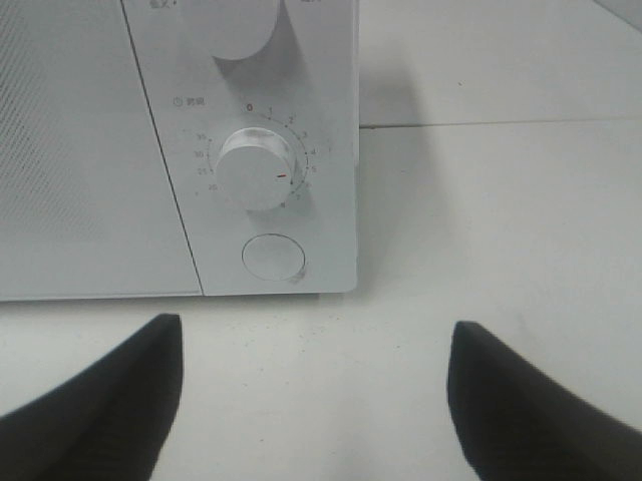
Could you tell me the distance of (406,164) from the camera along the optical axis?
0.435 meters

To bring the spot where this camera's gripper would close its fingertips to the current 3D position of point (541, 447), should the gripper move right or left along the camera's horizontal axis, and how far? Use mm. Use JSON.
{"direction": "right", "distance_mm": 35}

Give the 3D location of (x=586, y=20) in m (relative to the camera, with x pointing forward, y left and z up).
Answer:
(0.709, -0.370, 0.283)

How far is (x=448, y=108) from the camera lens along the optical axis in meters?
0.516

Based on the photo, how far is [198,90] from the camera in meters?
0.223

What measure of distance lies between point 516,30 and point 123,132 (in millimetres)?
622

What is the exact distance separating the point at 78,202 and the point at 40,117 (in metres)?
0.048

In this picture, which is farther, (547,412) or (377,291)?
(377,291)

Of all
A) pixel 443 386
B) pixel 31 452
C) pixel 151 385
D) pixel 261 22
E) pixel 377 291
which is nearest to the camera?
pixel 31 452

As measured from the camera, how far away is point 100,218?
269 mm

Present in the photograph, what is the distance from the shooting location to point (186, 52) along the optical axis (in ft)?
0.699

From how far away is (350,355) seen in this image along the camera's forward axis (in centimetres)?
27.6

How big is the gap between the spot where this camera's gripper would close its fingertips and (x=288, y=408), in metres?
0.148

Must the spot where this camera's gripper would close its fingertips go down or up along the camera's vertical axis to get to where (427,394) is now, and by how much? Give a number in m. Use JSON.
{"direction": "down", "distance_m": 0.055}

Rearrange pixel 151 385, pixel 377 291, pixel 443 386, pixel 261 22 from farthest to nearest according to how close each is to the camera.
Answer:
pixel 377 291
pixel 443 386
pixel 261 22
pixel 151 385

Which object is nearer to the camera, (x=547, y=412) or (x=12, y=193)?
(x=547, y=412)

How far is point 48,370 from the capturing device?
0.936ft

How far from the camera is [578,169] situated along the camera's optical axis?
0.410 metres

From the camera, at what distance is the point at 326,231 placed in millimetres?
268

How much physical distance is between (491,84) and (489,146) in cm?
14.1

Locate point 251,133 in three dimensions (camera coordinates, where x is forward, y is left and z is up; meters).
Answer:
(0.230, 0.032, 0.041)

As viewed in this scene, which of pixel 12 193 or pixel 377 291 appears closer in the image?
pixel 12 193

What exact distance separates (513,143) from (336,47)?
11.49 inches

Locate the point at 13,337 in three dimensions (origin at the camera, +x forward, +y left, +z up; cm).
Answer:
(30.7, 18.7, -7.0)

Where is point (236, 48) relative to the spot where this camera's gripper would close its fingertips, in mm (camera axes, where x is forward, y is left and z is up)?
(77, 34, 100)

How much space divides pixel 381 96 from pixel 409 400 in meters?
0.374

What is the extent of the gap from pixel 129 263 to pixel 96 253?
1.8 centimetres
